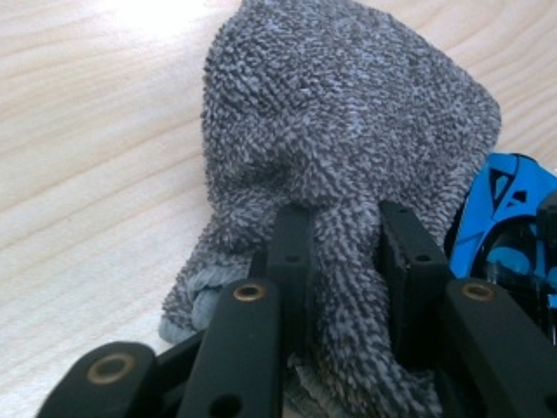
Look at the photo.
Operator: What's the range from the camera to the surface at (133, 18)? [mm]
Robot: roughly 156 mm
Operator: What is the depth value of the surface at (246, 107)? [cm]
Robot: roughly 8.7 cm
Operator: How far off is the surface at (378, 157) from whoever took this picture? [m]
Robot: roughly 0.088 m
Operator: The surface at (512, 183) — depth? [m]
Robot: roughly 0.124 m
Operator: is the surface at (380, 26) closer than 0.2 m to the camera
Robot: yes
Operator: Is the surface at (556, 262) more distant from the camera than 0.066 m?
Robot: yes
